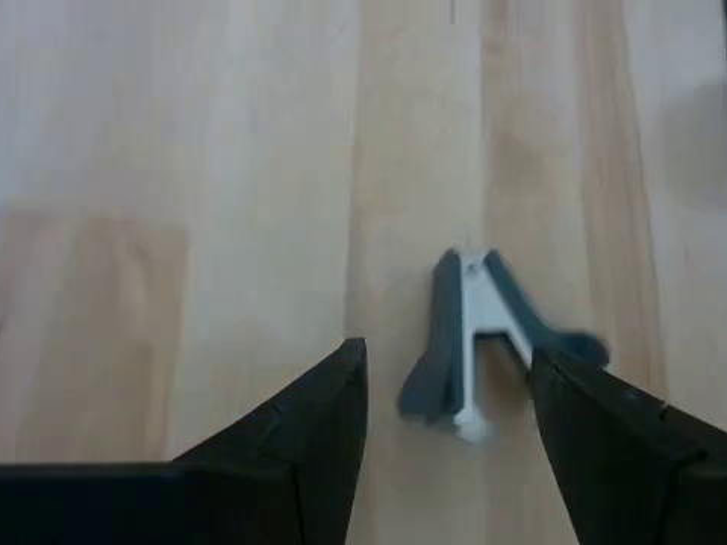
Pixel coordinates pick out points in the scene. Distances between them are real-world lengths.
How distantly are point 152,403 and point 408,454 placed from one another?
0.080 meters

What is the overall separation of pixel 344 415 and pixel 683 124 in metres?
0.258

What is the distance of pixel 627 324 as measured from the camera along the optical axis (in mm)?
202

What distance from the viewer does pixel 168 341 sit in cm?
15.1

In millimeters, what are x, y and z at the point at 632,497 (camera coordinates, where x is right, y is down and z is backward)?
(37, 31, -63)

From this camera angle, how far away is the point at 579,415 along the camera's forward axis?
0.253 feet

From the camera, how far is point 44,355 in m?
0.141

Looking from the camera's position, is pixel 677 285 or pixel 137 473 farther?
pixel 677 285

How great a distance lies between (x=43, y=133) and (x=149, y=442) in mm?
98

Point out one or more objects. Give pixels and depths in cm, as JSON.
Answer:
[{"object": "staple remover", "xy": [471, 305], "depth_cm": 15.4}]

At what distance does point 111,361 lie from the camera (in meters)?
0.145

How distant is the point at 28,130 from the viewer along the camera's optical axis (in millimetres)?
155

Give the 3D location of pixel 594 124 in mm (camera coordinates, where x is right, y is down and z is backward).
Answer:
(114, -73, -232)

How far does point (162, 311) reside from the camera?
153 mm

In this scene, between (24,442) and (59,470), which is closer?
(59,470)

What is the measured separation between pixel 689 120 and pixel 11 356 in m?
0.305

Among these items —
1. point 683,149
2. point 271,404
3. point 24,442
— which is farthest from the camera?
point 683,149

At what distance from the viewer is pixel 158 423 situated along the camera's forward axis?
14.4cm
